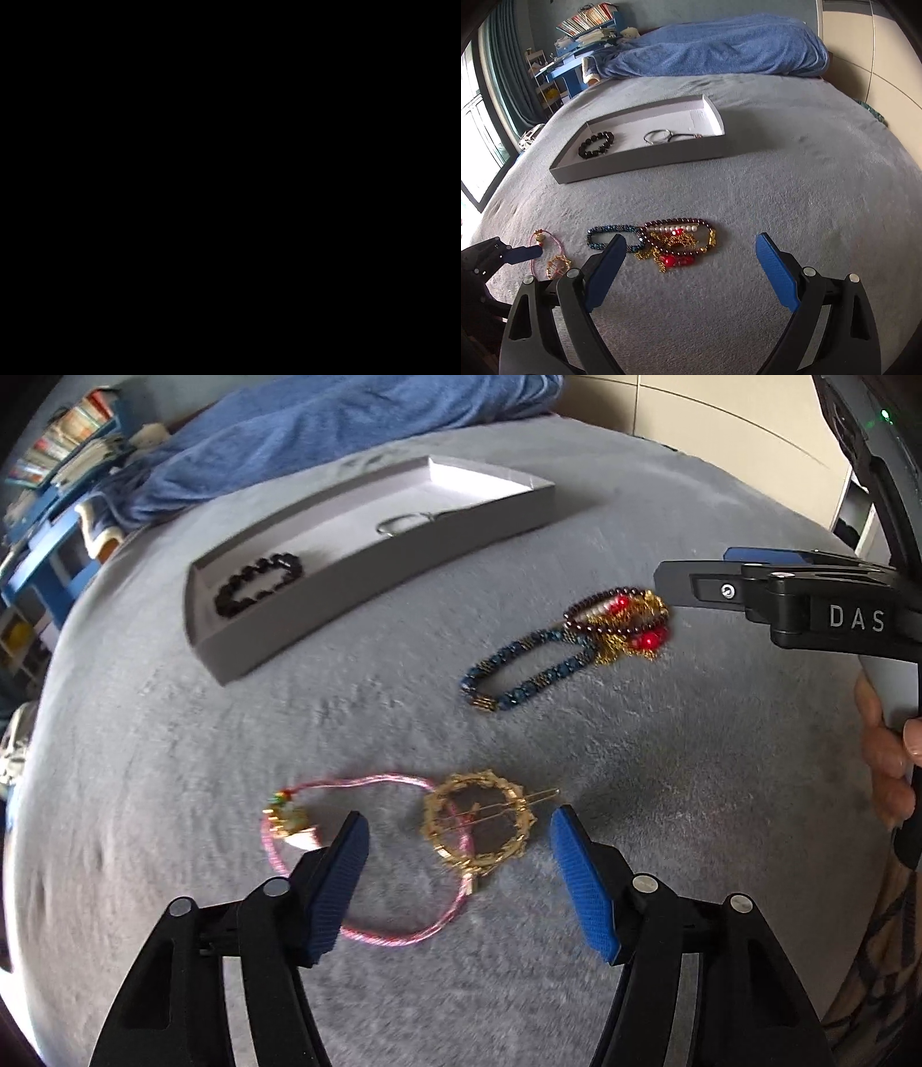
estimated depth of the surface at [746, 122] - 31.4 cm
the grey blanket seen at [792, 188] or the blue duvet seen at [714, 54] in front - the grey blanket
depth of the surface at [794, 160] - 22.5 cm
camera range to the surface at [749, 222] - 17.2 cm
